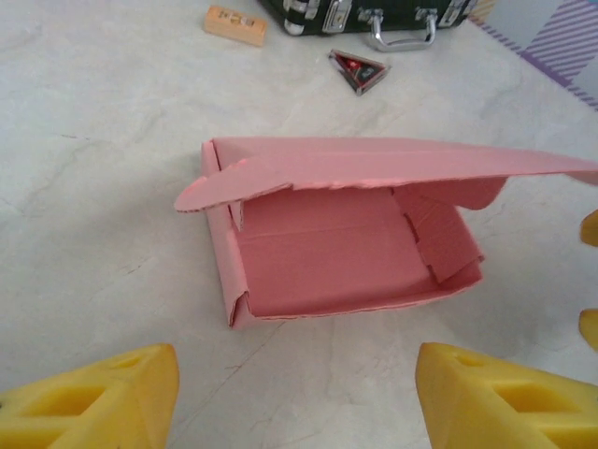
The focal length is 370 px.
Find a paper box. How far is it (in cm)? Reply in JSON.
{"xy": [327, 262], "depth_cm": 23.9}
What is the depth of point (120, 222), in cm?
22.1
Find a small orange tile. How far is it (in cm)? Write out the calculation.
Position in the image: (234, 24)
Edges: (205, 17), (264, 33)
Apparent span = √((264 - 205)² + (33 - 17)²) = 61 px
Real span ≈ 6.0 cm
Distance = focal length · real span / apparent span = 370 · 6.0 / 61 = 36.4 cm
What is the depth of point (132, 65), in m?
0.31
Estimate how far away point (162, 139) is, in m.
0.27
